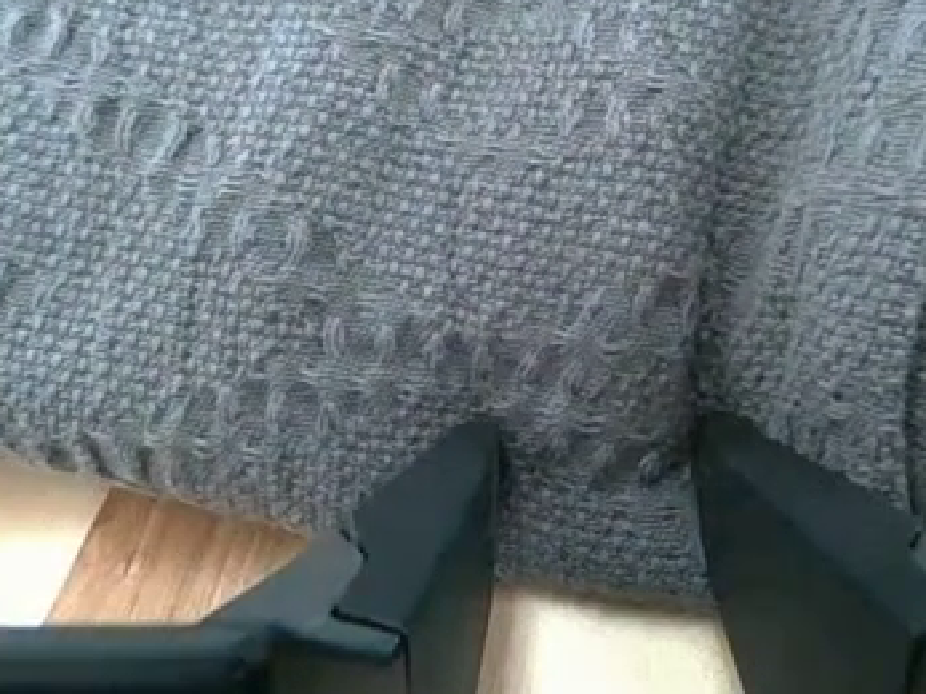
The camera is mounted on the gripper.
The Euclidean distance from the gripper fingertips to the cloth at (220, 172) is 2.4 in.
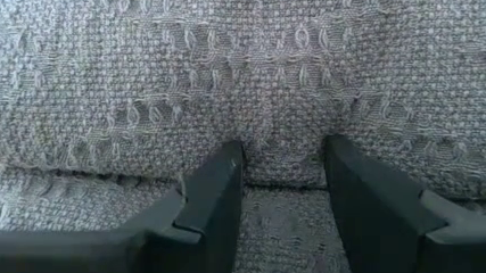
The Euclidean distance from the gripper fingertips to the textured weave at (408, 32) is 2.0 in.
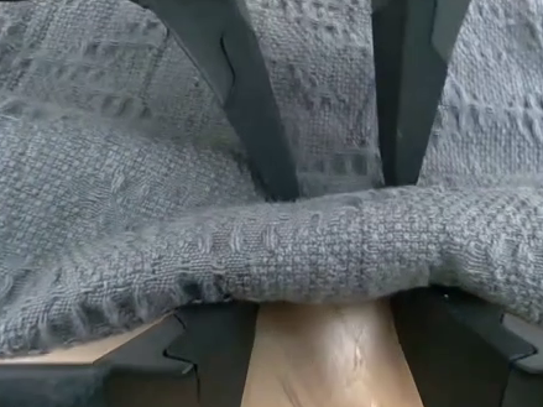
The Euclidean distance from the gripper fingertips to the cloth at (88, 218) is 2.5 in.
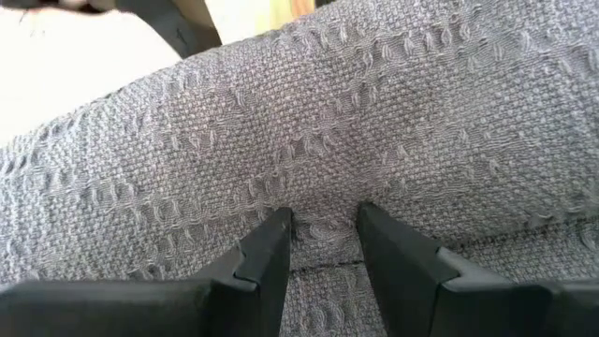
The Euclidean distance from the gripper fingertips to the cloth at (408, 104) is 2.0 in.
